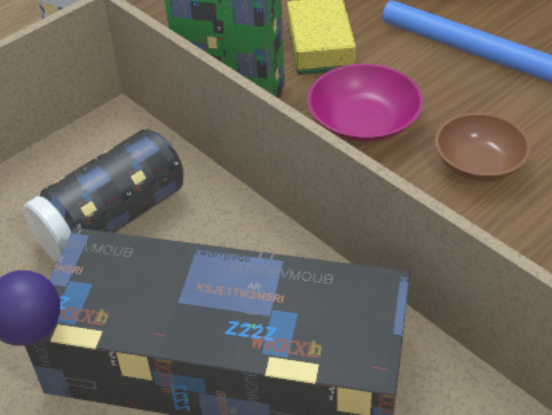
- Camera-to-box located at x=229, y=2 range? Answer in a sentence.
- From the viewpoint of this photo, the box located at x=229, y=2 is 29.9 in away.
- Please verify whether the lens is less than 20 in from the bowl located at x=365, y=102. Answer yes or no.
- No.
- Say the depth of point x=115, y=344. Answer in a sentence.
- The z-distance from the camera to point x=115, y=344 is 23.4 in.
